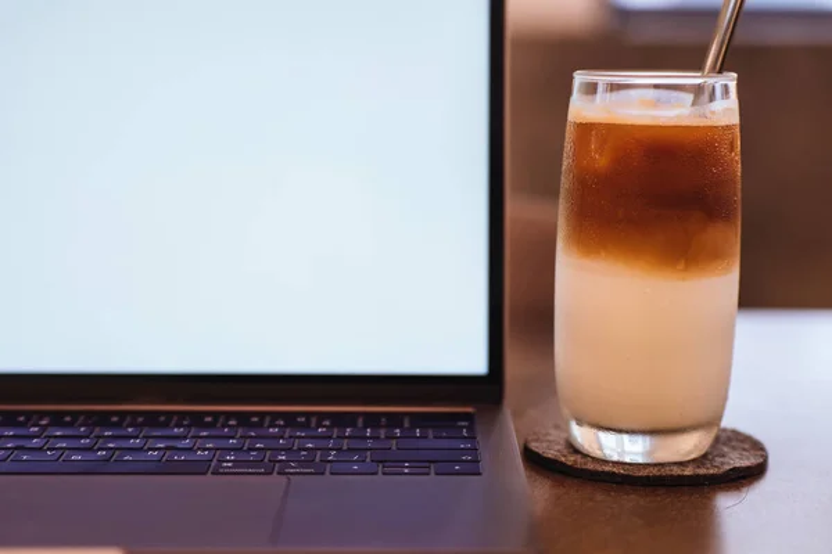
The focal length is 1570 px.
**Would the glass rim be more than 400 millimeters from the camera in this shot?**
Yep.

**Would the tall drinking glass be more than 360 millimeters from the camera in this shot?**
Yep.

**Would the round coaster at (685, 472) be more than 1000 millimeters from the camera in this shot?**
Nope.

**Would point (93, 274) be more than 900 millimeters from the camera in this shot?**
Nope.

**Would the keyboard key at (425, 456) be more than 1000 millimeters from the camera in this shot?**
Nope.

